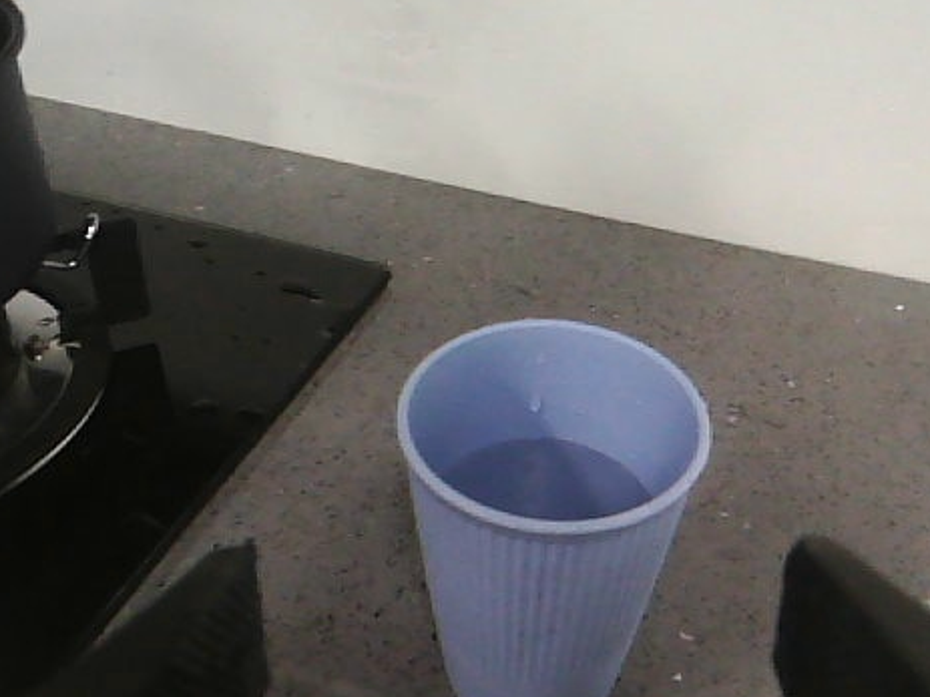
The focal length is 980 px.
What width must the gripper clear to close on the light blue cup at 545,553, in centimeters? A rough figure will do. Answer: 7 cm wide.
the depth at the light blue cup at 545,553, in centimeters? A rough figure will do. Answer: About 23 cm.
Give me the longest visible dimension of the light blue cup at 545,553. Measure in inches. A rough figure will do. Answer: Looks like 5 in.
